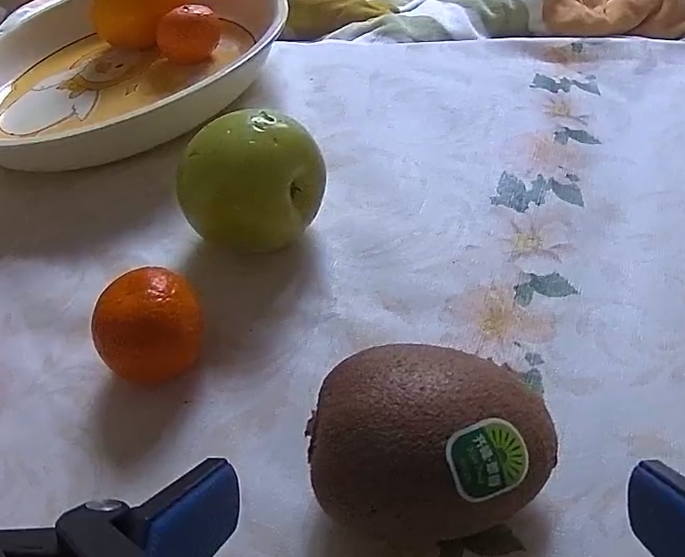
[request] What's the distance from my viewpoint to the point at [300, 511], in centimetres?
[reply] 17.6
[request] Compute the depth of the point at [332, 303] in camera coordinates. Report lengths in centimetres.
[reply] 22.8
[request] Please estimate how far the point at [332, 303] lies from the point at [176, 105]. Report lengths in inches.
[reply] 4.6
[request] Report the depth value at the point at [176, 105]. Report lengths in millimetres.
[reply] 273
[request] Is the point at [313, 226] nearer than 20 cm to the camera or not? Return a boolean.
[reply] false
